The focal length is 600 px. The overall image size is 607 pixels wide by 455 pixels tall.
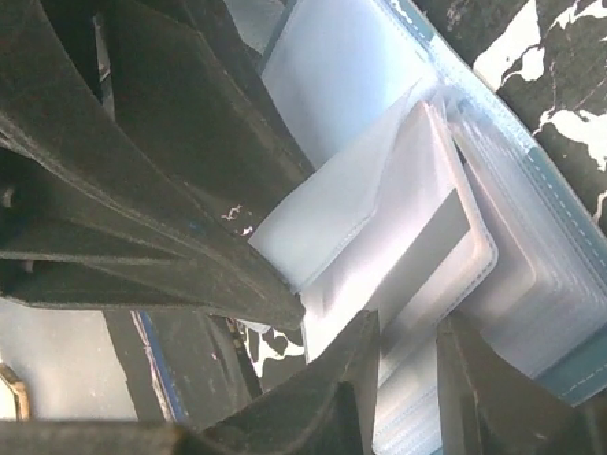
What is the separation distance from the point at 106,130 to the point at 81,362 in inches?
14.97

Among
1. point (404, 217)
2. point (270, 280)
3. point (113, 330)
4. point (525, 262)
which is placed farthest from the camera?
point (113, 330)

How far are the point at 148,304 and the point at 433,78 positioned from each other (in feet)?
0.329

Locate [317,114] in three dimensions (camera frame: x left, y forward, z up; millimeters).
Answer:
(-5, 195, 36)

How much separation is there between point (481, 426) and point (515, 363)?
0.219ft

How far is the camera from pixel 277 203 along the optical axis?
0.639 ft

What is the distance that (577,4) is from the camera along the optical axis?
13.3 centimetres

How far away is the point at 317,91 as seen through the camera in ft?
0.637

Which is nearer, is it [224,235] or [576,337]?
[576,337]

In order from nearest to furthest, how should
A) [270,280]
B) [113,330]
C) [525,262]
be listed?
[525,262]
[270,280]
[113,330]

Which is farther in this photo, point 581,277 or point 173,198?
point 173,198

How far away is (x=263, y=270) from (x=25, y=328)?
1.658 feet

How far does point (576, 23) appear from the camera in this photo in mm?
134

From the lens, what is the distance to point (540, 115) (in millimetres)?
145

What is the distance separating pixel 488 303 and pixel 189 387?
9.66 inches

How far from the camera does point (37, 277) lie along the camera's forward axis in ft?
0.570

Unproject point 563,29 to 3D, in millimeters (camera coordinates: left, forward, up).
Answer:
(-63, 137, 49)

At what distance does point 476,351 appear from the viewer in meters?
0.106

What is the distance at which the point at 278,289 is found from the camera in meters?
0.168

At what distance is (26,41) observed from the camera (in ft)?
0.380

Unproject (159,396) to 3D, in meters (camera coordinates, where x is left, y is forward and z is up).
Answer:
(0.081, 0.362, -0.098)

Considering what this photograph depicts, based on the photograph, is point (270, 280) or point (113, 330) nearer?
point (270, 280)

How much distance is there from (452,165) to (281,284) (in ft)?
0.199
